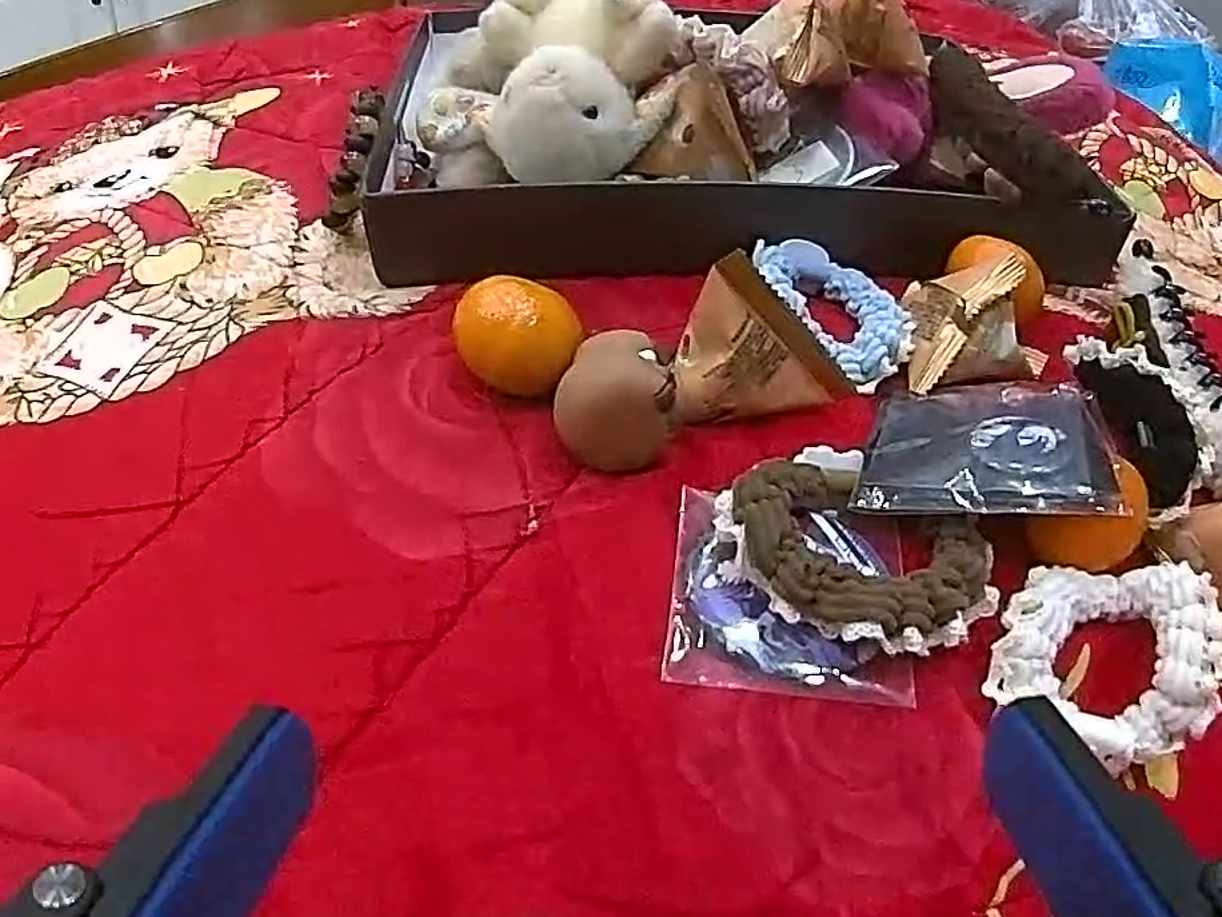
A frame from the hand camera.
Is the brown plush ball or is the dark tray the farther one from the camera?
dark tray

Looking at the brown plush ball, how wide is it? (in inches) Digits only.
1.2

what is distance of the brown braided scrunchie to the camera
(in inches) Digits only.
8.1

